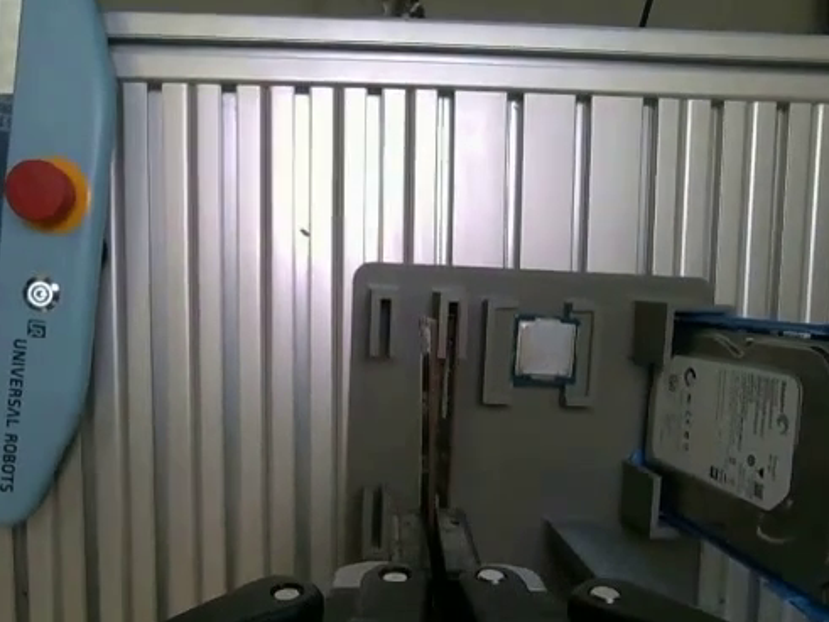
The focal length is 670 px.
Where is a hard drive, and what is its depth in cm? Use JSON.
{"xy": [758, 431], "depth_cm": 28.4}
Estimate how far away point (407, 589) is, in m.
0.115
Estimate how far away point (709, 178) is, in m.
0.382
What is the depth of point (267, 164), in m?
0.365
